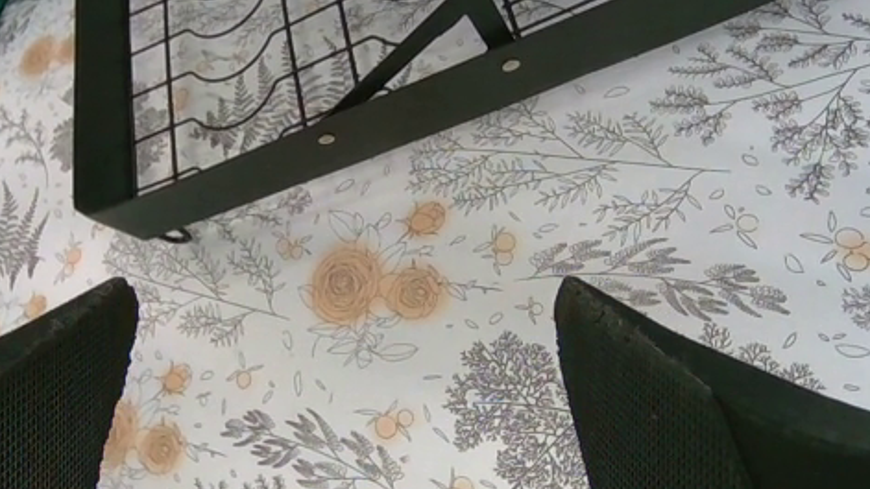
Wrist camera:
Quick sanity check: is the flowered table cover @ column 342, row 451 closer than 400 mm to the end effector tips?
Yes
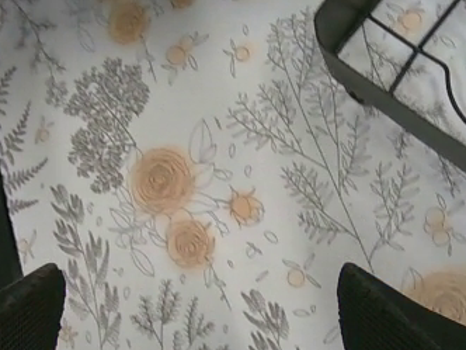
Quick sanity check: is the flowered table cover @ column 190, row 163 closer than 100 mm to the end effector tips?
No
